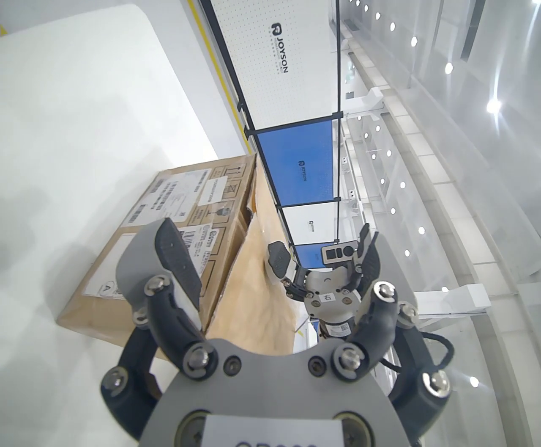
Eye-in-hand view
Q1. distance from camera to the surface at (278,58) (feet)?
A1. 6.1ft

Q2. Depth comparison between the surface at (236,110) and the surface at (327,202): which is farther?
A2. The surface at (327,202)

Q3. In terms of distance from the camera, by what margin does the surface at (206,81) exceed the surface at (82,70) (feet)?
A3. 4.7ft

Q4. Taking 1.4ft as the threshold, is the surface at (99,135) beyond it from the camera? Write 1 for yes and 0 for no.
A4. 0

Q5. Estimate depth: the surface at (152,144). [feet]
A5. 1.0ft

Q6. Estimate the distance that separates the surface at (278,58) and the surface at (152,144). [feet]
A6. 6.9ft

Q7. Length of the straight line joining the surface at (327,202) and the surface at (206,81) (feet)?
A7. 8.0ft

Q8. Estimate the real-world distance between the surface at (99,135) and the surface at (236,110). [feet]
A8. 7.5ft

